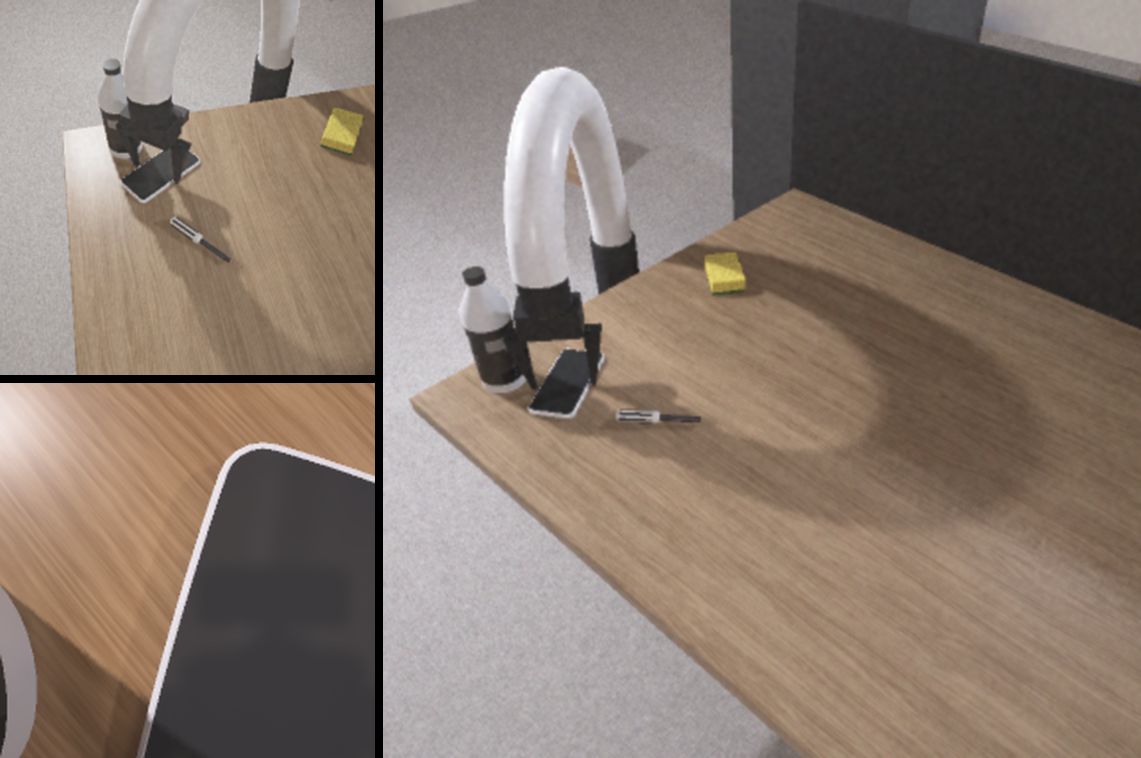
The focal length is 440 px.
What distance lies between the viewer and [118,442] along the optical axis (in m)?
0.112

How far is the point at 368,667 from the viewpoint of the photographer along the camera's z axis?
0.290ft

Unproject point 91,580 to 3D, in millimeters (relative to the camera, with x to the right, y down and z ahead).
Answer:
(-24, 2, 110)

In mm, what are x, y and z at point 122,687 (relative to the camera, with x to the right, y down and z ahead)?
(-17, 29, 107)

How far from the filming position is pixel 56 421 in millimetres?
116

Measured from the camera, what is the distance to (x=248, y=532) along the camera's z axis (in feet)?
0.313

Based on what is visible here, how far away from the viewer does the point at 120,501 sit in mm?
110

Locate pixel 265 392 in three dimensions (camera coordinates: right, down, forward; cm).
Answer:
(1.8, -4.6, 10.5)

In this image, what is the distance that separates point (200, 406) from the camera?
0.108 meters

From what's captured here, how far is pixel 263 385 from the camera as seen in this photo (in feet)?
0.346

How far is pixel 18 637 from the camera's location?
10.9 cm

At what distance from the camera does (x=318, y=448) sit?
0.102 m
